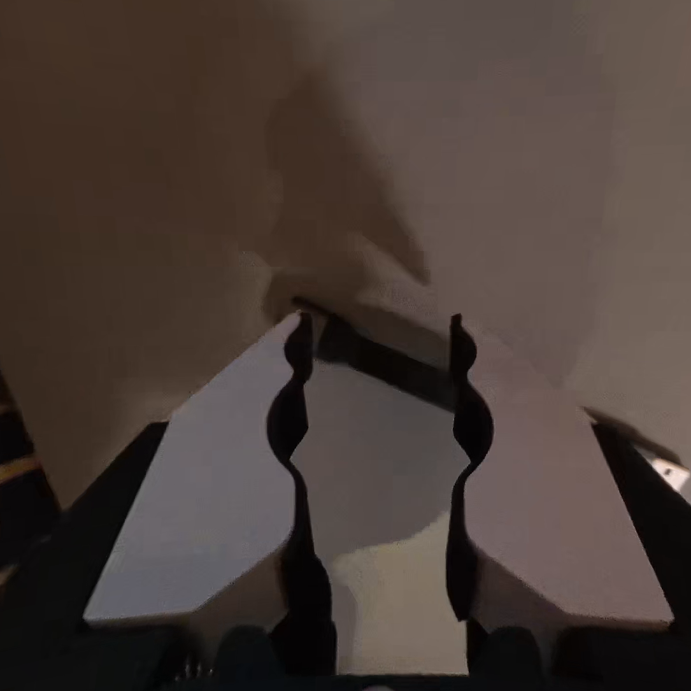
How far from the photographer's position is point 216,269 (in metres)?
0.178

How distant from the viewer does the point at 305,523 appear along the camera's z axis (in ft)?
0.251

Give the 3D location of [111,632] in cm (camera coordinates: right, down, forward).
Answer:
(-2.8, 3.5, 6.3)

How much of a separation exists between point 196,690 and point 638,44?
0.175 meters

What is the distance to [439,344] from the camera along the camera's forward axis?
16.7 cm

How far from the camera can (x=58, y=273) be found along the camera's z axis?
190 millimetres

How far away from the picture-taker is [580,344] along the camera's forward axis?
0.158m

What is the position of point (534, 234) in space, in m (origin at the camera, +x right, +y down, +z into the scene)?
(0.059, -0.034, 0.154)

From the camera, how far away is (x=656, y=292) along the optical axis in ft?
0.492

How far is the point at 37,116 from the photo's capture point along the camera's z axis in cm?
17.9

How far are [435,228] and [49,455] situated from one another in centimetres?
16.9

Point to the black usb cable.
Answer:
(386, 357)

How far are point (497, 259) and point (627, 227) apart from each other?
0.128 feet

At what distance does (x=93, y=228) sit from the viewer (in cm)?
18.4
